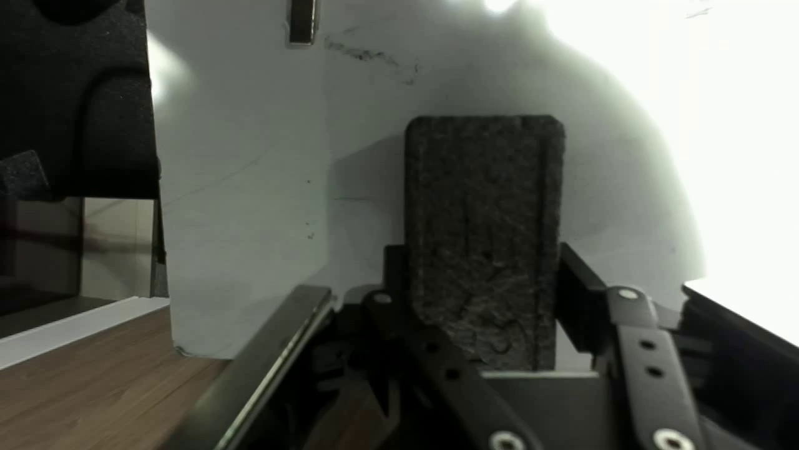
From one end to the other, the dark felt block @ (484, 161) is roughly 0.08 meters.
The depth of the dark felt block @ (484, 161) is 0.15 meters.
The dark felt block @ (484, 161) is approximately 0.05 meters in width.
